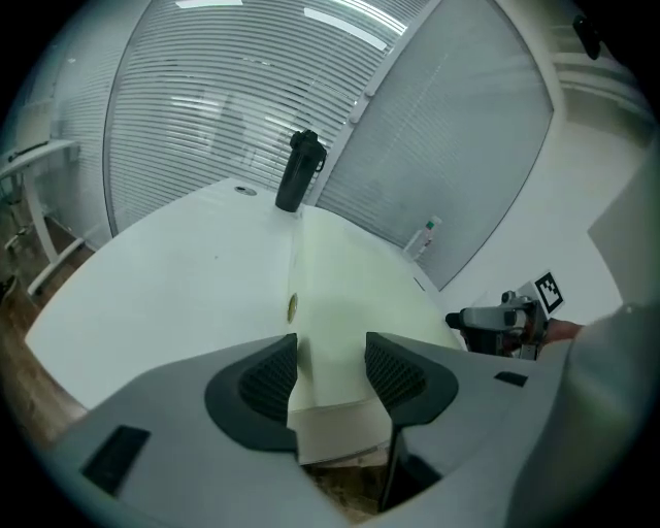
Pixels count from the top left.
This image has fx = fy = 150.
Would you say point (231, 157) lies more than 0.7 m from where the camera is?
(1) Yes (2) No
2
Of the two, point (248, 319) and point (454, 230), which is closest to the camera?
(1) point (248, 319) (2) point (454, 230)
1
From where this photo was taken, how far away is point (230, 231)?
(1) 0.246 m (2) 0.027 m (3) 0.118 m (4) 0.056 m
1
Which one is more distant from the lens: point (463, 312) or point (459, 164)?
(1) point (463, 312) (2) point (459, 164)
2
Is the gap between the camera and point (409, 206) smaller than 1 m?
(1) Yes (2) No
1
